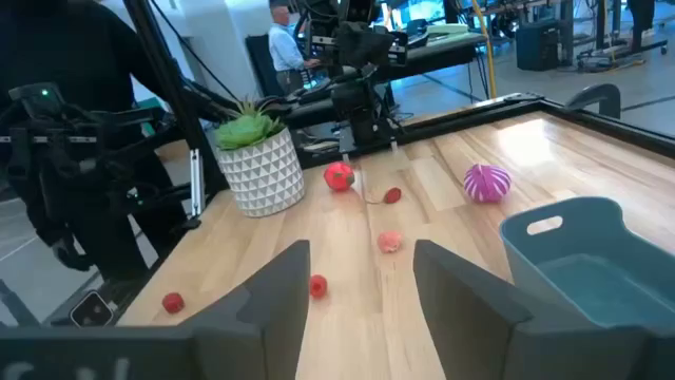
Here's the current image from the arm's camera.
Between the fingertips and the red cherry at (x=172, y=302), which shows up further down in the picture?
The red cherry at (x=172, y=302) is further down in the picture.

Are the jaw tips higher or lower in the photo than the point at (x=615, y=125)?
The jaw tips are lower in the photo.

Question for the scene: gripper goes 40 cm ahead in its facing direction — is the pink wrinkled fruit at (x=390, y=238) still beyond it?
No.

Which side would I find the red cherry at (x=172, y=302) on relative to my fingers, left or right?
Going by the photo, left.

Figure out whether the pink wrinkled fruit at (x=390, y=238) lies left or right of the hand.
Right, no doubt.

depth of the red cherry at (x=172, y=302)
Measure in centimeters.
I'd say 41.2 cm.

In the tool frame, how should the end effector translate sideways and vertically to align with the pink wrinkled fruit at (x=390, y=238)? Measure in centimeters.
You'd move 5.5 cm right and 13.8 cm down.

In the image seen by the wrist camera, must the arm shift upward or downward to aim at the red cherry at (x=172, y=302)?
Needs to go down.

